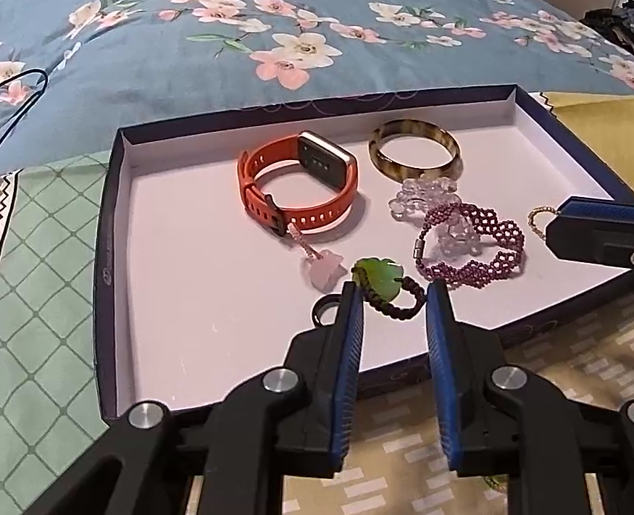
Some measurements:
The point at (x=114, y=49) sits 494 mm from the camera.
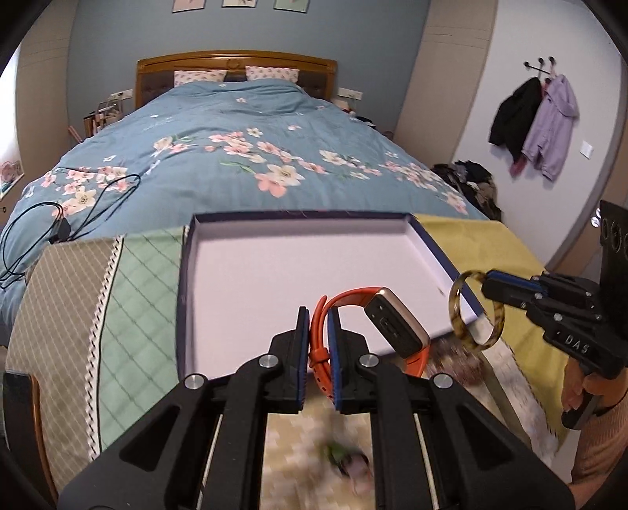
The point at (x=208, y=290) sits 214 mm from the camera.
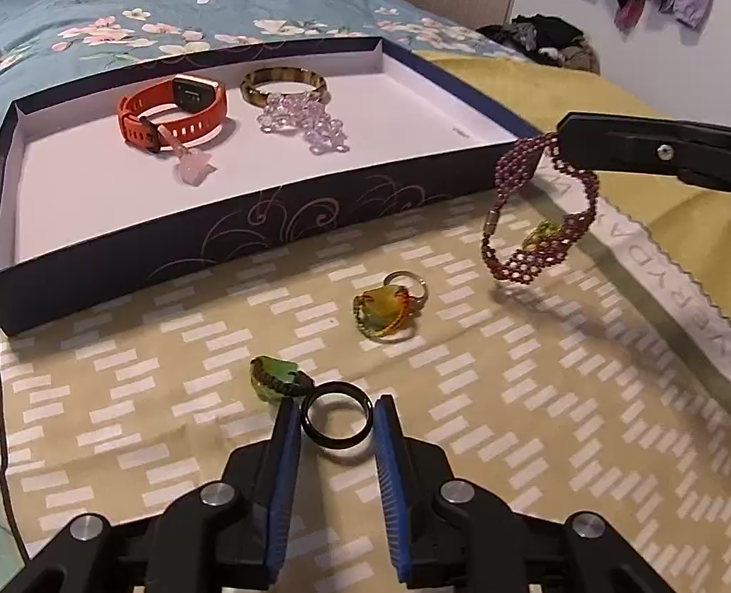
The point at (x=179, y=507) sits 69 mm from the camera.
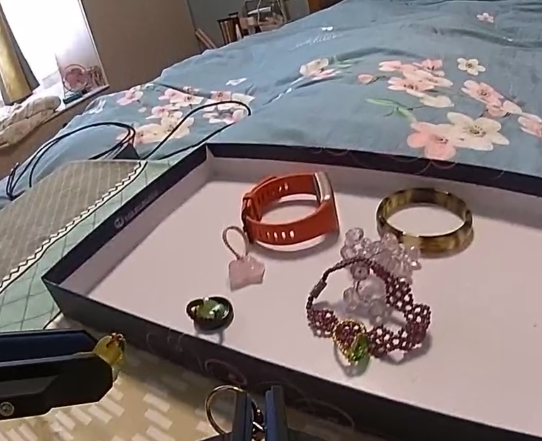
The point at (x=510, y=203) sits 257 mm from the camera.
